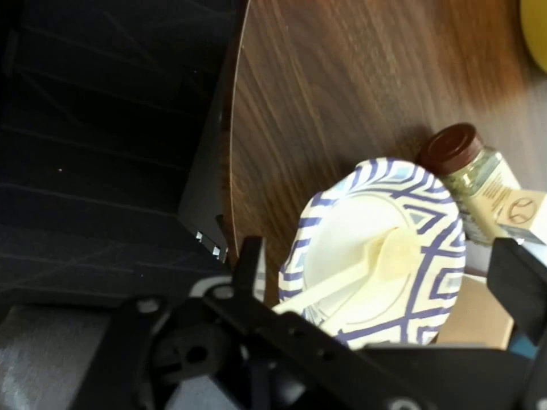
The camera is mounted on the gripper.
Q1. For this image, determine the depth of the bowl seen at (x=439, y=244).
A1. about 27.5 centimetres

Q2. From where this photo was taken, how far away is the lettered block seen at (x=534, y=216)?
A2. about 28.4 centimetres

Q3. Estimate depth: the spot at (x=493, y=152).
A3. about 30.3 centimetres

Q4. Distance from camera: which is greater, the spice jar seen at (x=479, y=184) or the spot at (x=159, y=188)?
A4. the spot at (x=159, y=188)

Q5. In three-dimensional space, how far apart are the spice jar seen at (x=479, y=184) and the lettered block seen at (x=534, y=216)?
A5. about 4.2 centimetres

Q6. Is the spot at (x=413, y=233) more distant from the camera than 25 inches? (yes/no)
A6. no

